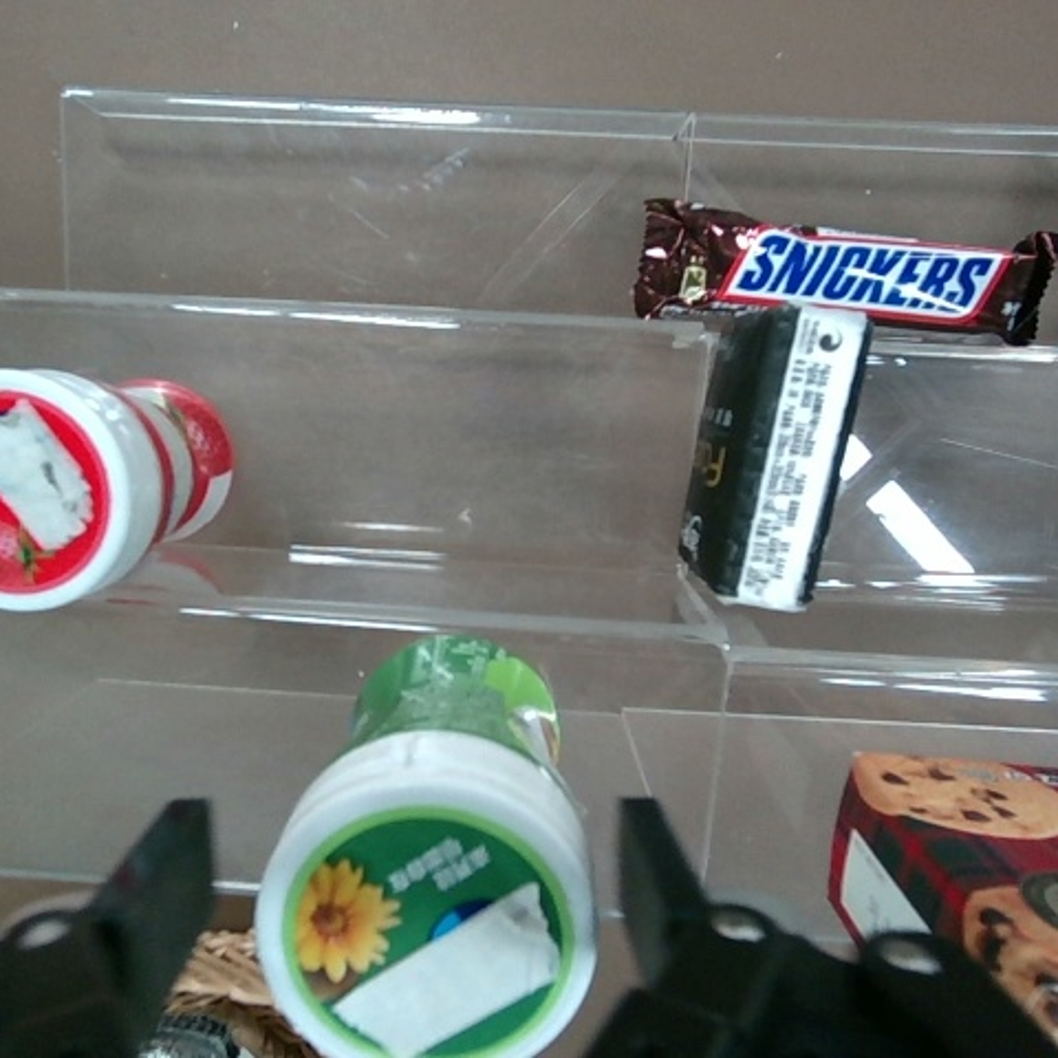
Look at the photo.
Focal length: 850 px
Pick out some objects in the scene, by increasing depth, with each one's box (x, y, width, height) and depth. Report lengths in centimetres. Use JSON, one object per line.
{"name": "green white gum bottle", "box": [256, 635, 339, 423], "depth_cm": 13.1}
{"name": "wicker basket", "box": [168, 930, 149, 128], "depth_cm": 34.0}

